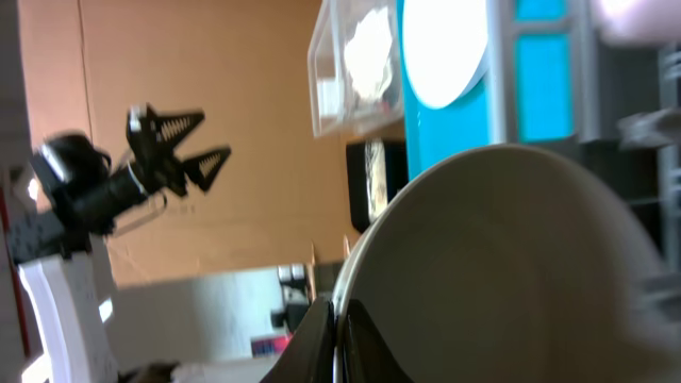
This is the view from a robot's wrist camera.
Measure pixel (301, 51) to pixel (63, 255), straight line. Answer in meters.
0.784 meters
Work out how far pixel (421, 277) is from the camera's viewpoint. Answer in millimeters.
130 millimeters
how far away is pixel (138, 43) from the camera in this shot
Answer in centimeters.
90.2 centimeters
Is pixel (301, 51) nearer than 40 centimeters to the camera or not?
No
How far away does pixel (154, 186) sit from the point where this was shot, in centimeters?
45.8 centimeters
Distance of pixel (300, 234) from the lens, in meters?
1.016 meters
